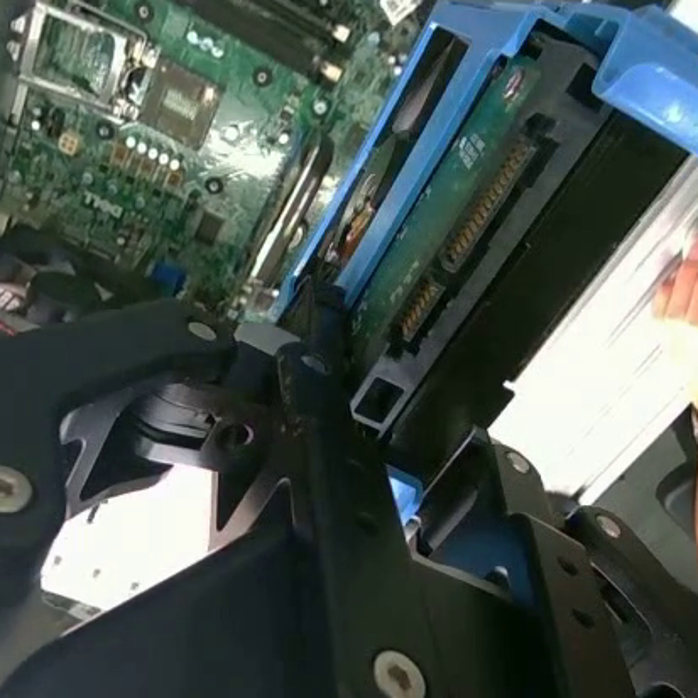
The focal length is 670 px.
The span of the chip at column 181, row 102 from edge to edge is 0.040 m.
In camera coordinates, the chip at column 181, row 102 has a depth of 0.406 m.
